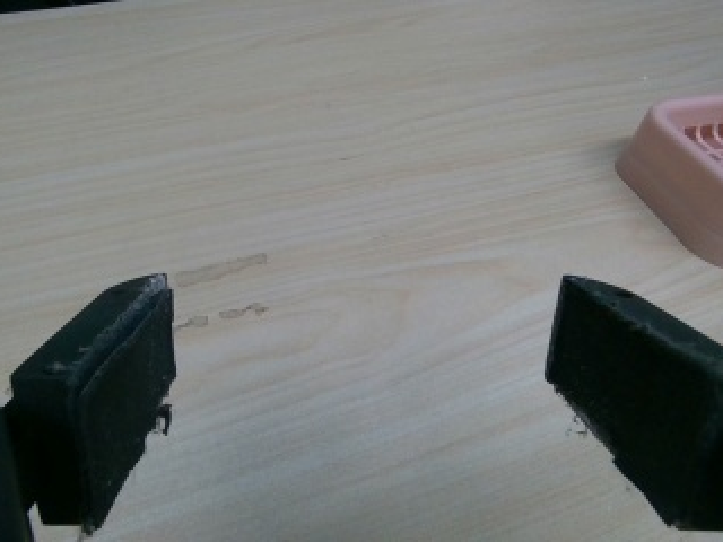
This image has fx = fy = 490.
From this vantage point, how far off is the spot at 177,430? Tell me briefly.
Measured from the camera, the spot at 177,430 is 162 mm away.
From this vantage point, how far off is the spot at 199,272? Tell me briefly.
Measured from the camera, the spot at 199,272 is 207 mm away.
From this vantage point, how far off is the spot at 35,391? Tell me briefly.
Measured from the camera, the spot at 35,391 is 59 mm away.
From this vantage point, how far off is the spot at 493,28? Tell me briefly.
Measured from the camera, the spot at 493,28 is 378 mm away.
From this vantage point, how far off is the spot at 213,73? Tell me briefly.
Measured from the camera, the spot at 213,73 is 315 mm away.
